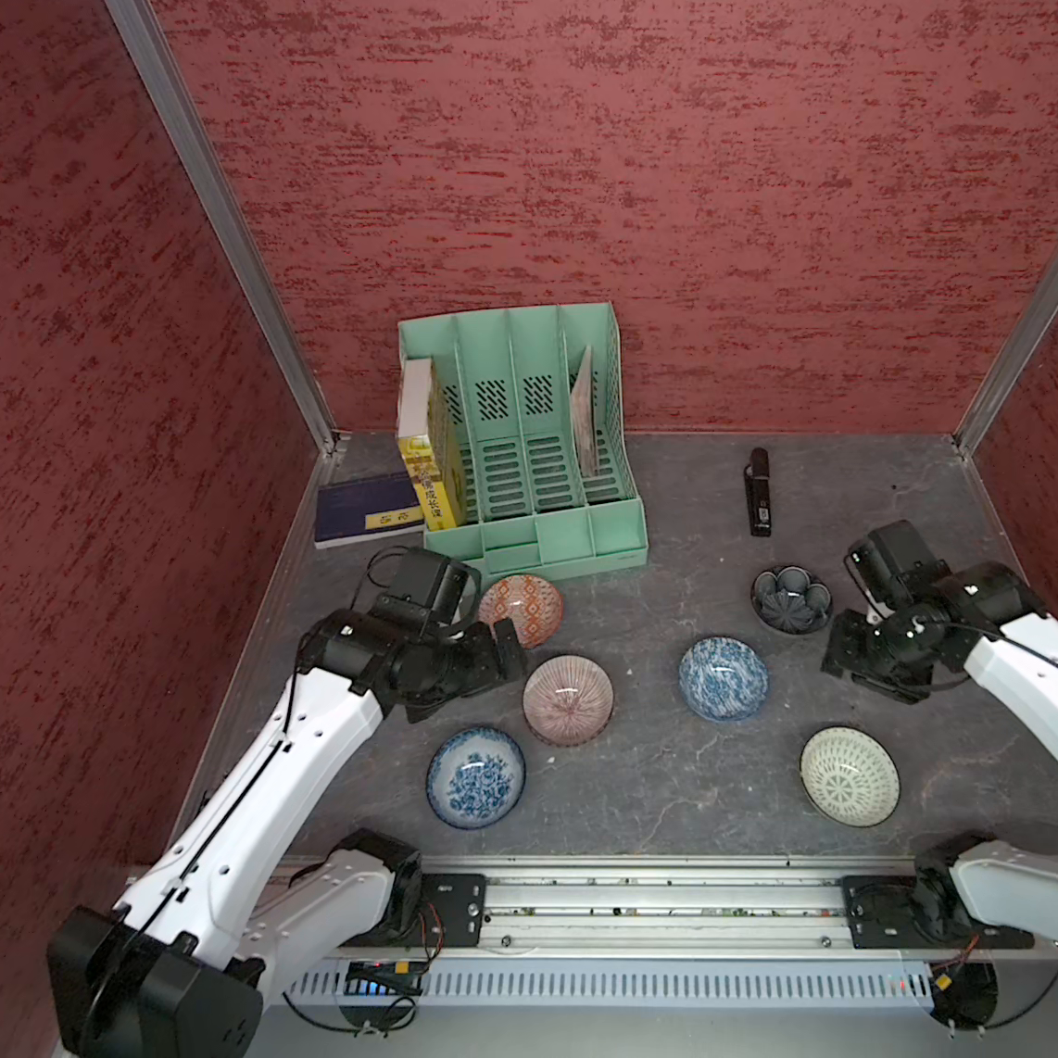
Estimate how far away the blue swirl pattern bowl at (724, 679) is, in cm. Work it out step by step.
Actual size ≈ 12.3 cm
Edges: (678, 679), (771, 679)
Size in pixels = 771 - 678 = 93 px
Focal length ≈ 670 px
Depth = focal length × actual size / size in pixels = 670 × 12.3 / 93 = 88.6 cm
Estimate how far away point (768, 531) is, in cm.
108.9
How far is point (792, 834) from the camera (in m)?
0.813
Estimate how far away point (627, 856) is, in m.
0.800
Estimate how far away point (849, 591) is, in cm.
103.6
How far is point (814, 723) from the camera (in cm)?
90.2
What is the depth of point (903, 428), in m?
1.263
